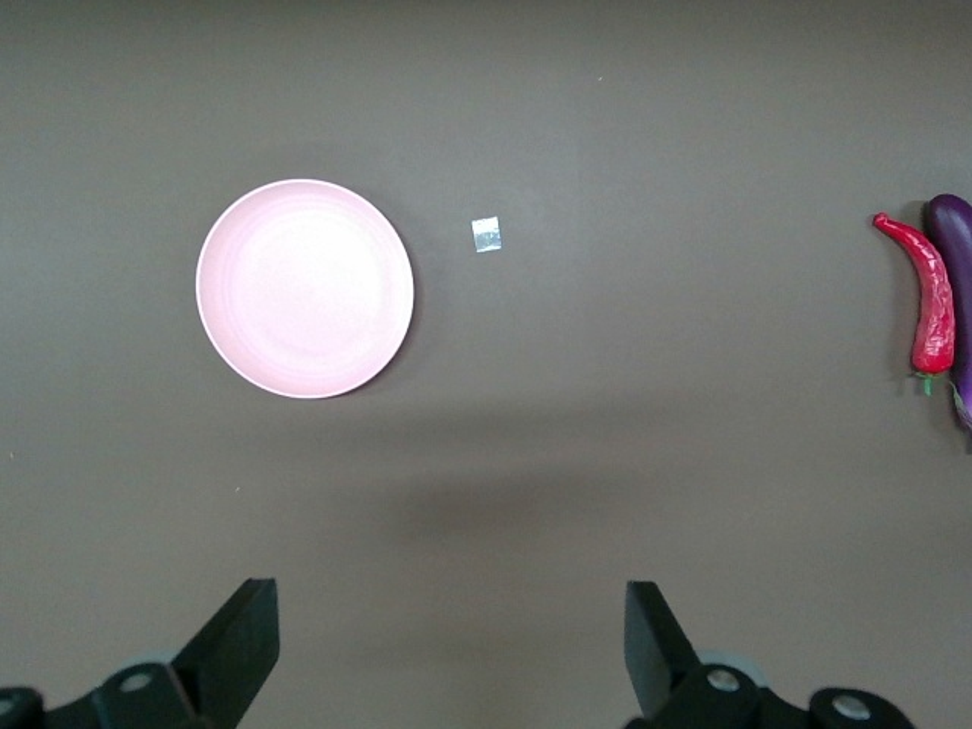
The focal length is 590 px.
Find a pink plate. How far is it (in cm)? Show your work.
Location: (306, 289)
Edges: (304, 179), (304, 397)
Size in the image = 397 - 179 = 218 px
Actual size ≈ 19.7 cm
Depth = focal length * actual size / size in the image = 590 * 19.7 / 218 = 53.3 cm
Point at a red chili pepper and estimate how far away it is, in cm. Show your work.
Location: (933, 353)
Edges: (903, 224), (944, 371)
Size in the image = sqrt((944 - 903)^2 + (371 - 224)^2) = 153 px
Actual size ≈ 14.5 cm
Depth = focal length * actual size / size in the image = 590 * 14.5 / 153 = 55.9 cm
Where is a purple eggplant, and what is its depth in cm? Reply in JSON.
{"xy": [946, 213], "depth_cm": 53.3}
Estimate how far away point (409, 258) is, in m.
0.554
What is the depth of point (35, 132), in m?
0.540
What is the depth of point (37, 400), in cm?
56.9
